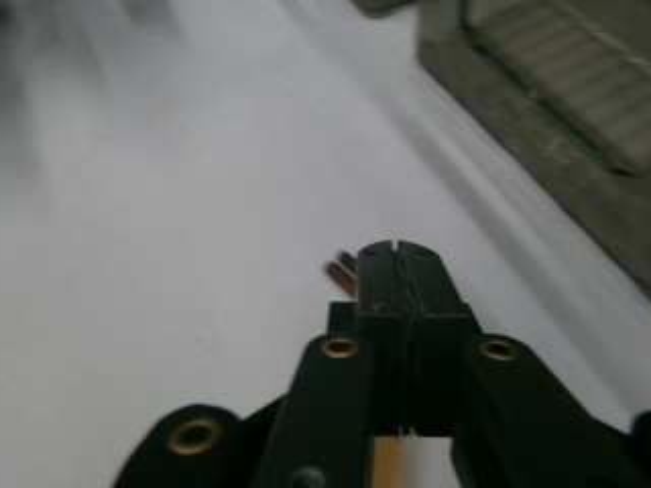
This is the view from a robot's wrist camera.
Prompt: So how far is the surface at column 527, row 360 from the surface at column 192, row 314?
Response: It comes to 11.9 cm.

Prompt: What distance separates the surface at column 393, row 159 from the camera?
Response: That's 17.5 cm.

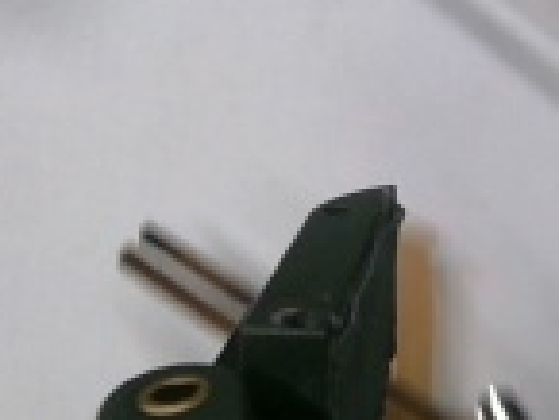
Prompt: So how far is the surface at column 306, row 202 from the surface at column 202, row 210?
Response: It comes to 2.7 cm.

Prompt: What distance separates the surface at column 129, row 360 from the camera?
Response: That's 20.9 cm.

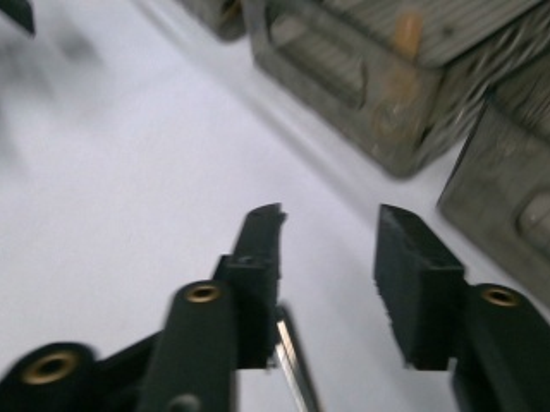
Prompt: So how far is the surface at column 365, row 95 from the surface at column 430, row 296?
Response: It comes to 13.6 cm.

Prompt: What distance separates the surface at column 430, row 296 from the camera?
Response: That's 6.9 cm.

